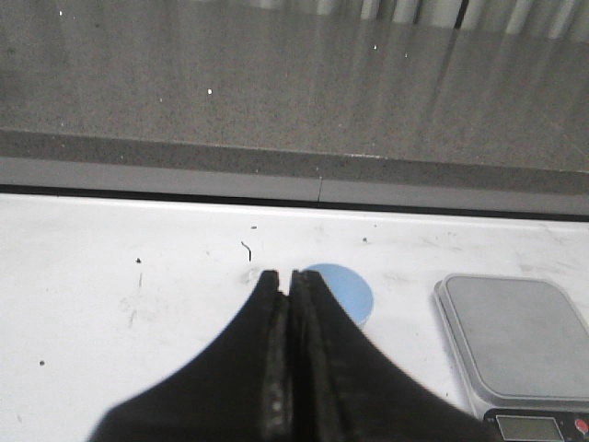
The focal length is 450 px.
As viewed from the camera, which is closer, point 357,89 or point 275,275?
point 275,275

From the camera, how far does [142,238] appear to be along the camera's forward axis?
550 mm

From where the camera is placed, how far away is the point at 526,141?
2.184ft

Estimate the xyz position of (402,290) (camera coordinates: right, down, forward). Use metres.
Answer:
(0.126, 0.106, 0.532)

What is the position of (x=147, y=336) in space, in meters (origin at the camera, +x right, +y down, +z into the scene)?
(-0.145, 0.133, 0.446)

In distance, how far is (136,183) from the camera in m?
0.59

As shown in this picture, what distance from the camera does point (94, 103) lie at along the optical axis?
1.990 ft

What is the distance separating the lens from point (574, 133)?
70.5 centimetres

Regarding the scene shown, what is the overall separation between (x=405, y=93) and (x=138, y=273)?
0.51 meters

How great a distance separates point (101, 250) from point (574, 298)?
56.8 cm

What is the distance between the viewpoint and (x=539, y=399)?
399 mm

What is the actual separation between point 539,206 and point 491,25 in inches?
27.11

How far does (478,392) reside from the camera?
410 mm

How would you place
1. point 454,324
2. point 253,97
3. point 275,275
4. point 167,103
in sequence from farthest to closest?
1. point 253,97
2. point 167,103
3. point 454,324
4. point 275,275

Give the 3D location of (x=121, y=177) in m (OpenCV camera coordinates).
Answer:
(-0.225, -0.030, 0.587)

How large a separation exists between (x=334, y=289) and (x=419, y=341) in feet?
0.38

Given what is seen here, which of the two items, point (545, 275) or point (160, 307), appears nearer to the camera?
point (160, 307)

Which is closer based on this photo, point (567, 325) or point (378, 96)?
point (567, 325)

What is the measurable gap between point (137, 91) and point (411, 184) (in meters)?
0.41

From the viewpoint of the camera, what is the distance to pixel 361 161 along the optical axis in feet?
1.92

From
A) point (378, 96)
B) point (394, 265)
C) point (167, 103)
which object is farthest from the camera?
point (378, 96)

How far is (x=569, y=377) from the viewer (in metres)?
0.42

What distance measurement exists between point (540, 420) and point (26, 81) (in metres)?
0.73
